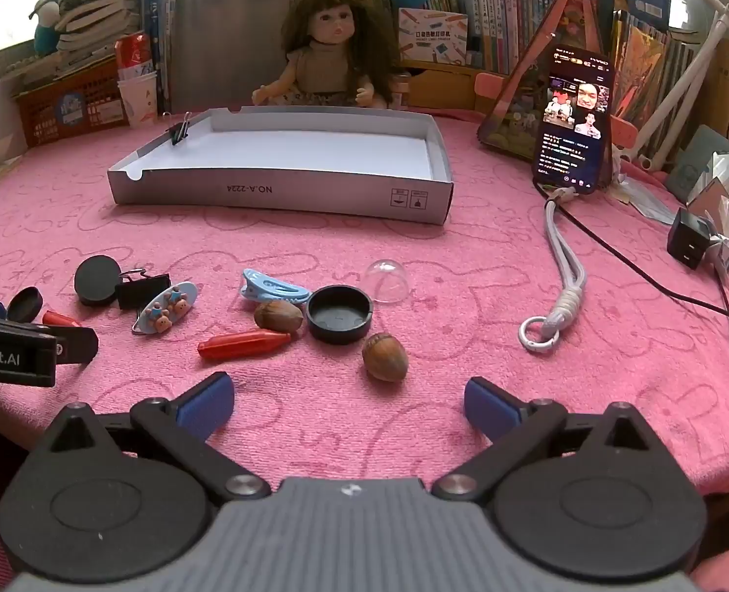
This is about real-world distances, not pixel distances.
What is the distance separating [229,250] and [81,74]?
665 millimetres

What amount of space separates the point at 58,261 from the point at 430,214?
0.302 meters

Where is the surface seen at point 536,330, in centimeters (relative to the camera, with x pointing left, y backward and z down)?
(-9.8, -19.1, 1.9)

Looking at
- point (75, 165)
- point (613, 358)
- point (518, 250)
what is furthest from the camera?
point (75, 165)

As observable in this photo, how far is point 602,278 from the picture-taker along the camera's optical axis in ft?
0.777

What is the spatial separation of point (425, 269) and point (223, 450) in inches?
6.30

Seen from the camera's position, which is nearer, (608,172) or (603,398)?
(603,398)

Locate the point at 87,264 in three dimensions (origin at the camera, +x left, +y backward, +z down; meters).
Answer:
(0.176, -0.183, -0.020)

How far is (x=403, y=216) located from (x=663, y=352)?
0.215 meters

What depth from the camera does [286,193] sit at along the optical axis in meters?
0.264

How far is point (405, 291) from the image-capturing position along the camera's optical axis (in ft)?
0.696

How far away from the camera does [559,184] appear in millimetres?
352

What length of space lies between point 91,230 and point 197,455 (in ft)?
0.960

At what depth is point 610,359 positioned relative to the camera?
177 mm

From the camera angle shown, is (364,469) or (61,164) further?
(61,164)

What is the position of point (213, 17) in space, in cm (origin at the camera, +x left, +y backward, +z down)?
(26.7, -47.0, -50.0)

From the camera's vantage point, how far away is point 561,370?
6.76 inches

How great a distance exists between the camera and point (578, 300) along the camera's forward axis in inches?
7.76

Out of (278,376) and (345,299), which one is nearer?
(278,376)

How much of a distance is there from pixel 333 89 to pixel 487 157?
0.254 meters

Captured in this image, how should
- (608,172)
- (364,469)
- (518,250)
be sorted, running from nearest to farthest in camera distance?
(364,469) → (518,250) → (608,172)

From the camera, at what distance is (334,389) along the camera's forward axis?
0.527 ft

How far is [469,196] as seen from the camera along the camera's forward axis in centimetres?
31.7
